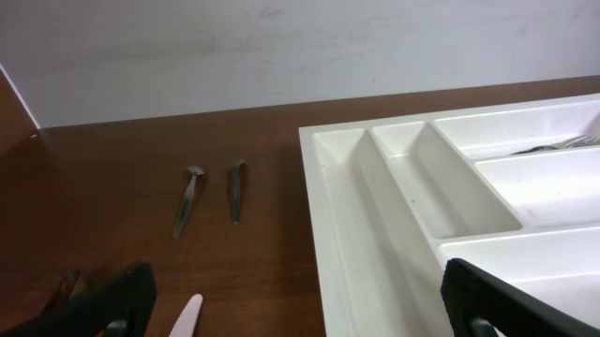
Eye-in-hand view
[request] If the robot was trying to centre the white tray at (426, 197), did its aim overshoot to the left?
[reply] yes
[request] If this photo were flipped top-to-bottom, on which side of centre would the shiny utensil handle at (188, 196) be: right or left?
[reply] left
